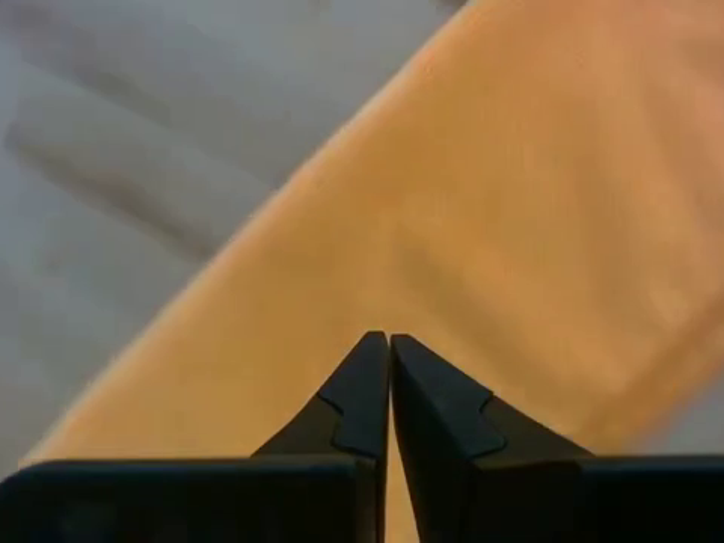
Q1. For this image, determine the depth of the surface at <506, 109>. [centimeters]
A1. 18.0 centimeters

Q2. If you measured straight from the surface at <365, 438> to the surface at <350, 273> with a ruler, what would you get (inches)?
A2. 5.0 inches

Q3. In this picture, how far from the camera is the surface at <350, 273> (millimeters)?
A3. 187 millimeters

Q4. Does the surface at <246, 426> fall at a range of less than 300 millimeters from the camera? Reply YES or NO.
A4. YES

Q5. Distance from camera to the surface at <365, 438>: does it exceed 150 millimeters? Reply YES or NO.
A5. NO

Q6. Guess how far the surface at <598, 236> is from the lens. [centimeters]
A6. 17.8 centimeters

